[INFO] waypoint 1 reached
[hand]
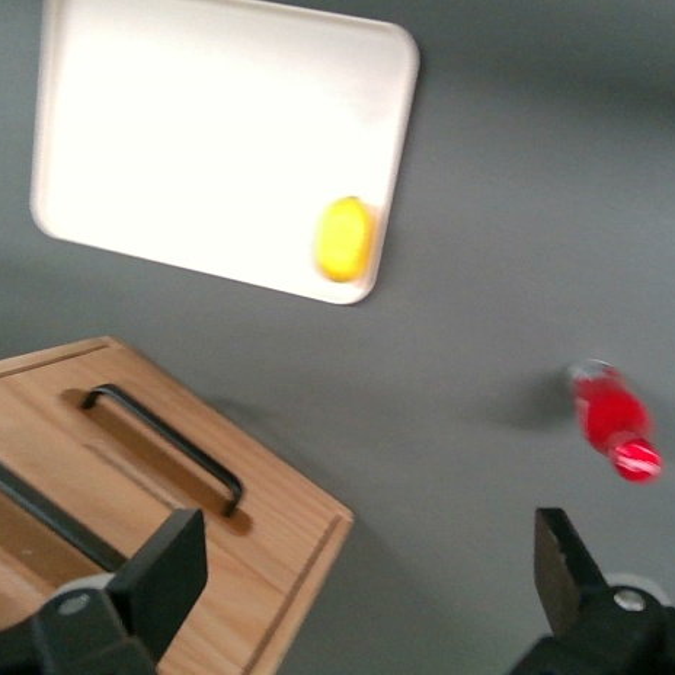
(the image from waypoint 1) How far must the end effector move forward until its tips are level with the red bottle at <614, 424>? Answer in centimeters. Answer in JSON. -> {"estimate_cm": 25.3}
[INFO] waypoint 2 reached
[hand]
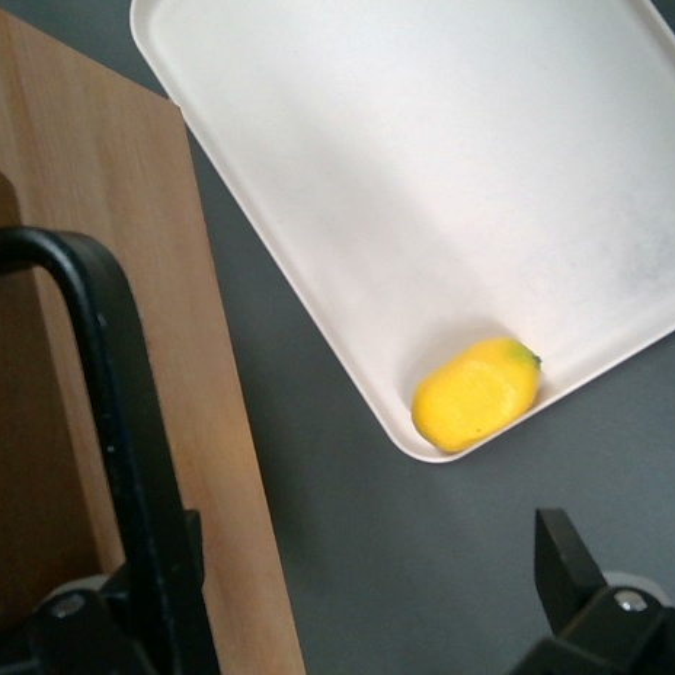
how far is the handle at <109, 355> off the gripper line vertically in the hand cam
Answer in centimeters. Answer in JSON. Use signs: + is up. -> {"up_cm": 5.4}
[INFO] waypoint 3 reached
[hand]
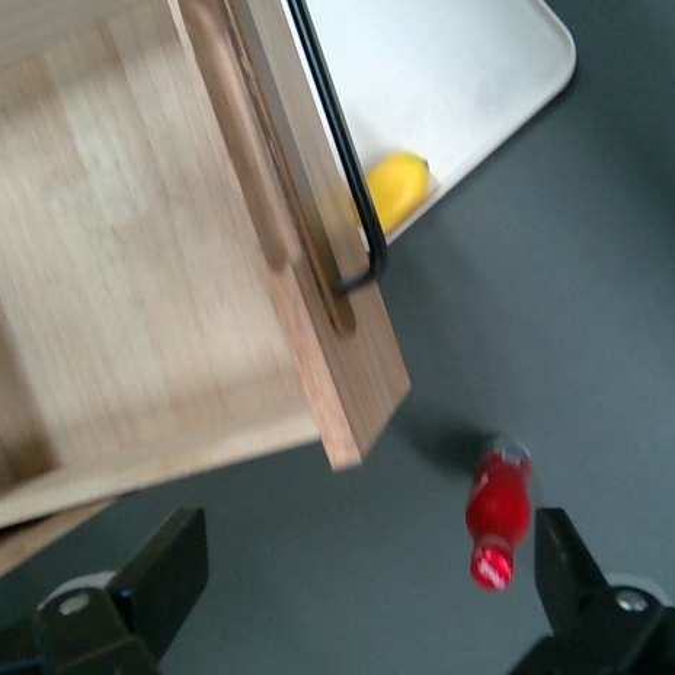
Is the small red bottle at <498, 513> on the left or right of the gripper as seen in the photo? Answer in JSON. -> {"estimate": "right"}
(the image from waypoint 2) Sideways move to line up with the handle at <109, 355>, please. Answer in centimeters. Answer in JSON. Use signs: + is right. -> {"right_cm": -4.4}
